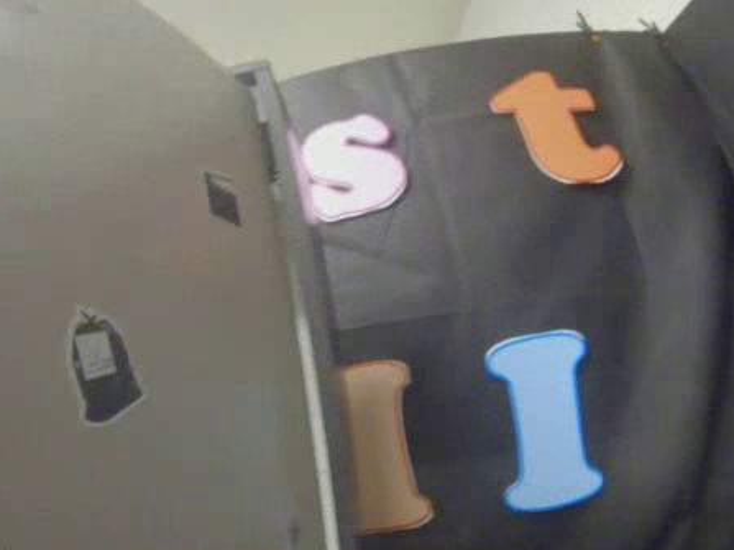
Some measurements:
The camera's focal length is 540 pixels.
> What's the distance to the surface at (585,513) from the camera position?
736 millimeters
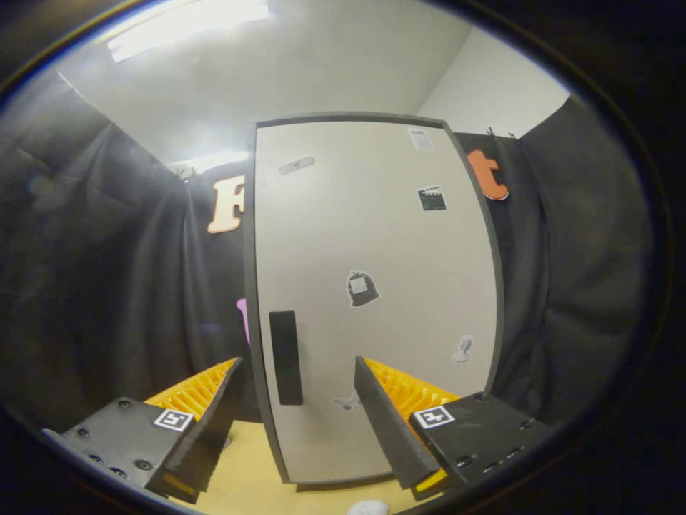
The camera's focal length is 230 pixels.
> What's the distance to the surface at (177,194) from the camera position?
797 millimeters
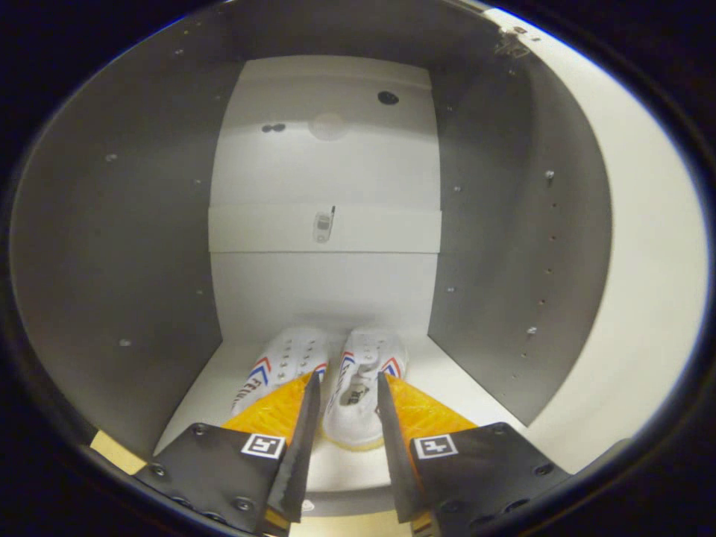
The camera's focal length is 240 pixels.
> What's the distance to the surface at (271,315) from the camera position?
341 millimeters
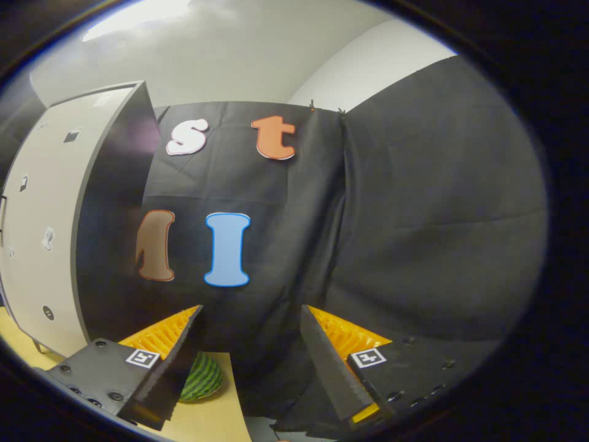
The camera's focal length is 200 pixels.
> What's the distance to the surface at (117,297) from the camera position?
338 millimeters
